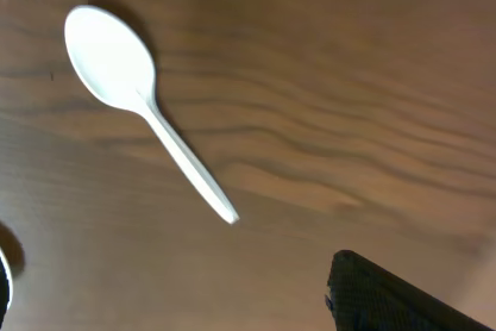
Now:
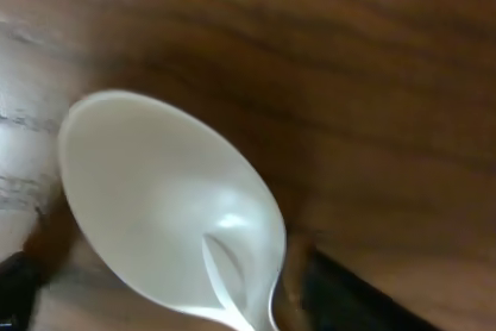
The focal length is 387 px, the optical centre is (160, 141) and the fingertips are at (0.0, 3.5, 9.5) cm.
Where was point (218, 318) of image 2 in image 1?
[131, 110]
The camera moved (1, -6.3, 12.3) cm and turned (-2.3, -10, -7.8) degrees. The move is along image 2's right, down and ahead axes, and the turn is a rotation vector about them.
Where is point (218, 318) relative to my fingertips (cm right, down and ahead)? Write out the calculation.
Same point in image 1: (131, 110)
Lens distortion: small
Corrected for the turn = (131, 110) rotated by (2.3, 10, 7.8) degrees = (204, 95)
Shift in y = 95 - 318 = -223 px
Pixels from centre = 95 - 141 = -46 px
Depth = (focal length * move down - pixels from centre * move ahead) / shift = (387 * (-6.3) - (-46) * 12.3) / (-223) = (-2438.1 - (-565.8)) / (-223) = -1872.3 / (-223) = 8.4 cm
Right of the camera = (x - centre x) * depth / focal length = (218 - 160) * 8.4 / 387 = 1.3 cm
Down from the camera = (y - centre y) * depth / focal length = (318 - 141) * 8.4 / 387 = 3.8 cm
Offset = (right, down, depth) - fingertips = (1.3, 3.8, 8.4) - (0.0, 3.5, 9.5) = (1.3, 0.3, -1.1) cm
Would the fingertips close on that exact spot? yes
